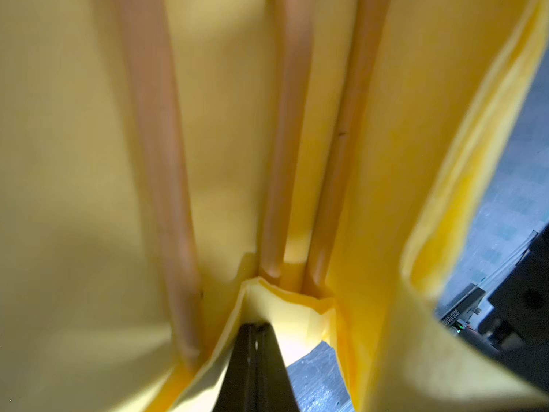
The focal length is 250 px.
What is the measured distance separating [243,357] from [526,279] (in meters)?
0.111

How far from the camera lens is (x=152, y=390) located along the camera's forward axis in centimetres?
8.4

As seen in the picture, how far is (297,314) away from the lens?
0.098m

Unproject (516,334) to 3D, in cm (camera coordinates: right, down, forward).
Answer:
(9.8, 4.9, 11.0)

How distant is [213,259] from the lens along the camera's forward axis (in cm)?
7.5

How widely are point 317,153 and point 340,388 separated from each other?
0.710 ft

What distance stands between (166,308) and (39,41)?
0.065 m

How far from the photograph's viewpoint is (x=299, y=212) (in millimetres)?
86

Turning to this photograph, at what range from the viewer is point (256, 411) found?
62 mm

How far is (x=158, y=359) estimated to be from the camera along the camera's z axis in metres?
0.079

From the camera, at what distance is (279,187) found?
0.247ft

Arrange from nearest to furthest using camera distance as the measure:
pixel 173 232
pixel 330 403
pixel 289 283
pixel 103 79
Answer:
pixel 103 79 < pixel 173 232 < pixel 289 283 < pixel 330 403

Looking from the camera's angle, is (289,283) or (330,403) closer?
(289,283)

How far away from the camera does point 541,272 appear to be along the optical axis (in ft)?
0.323

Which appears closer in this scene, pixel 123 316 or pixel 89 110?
pixel 89 110

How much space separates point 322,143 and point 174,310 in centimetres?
6.7

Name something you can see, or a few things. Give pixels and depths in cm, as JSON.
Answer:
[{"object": "utensils", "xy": [287, 139], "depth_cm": 6.9}]

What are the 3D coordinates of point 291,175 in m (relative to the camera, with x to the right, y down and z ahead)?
(0.005, -0.009, 0.075)
